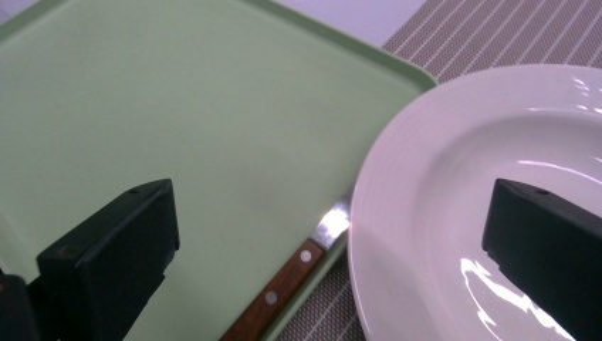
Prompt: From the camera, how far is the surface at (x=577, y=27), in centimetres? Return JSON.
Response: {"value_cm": 23.2}

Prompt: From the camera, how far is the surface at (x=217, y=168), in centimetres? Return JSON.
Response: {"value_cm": 21.0}

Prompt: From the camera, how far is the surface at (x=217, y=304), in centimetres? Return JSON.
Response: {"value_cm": 17.1}

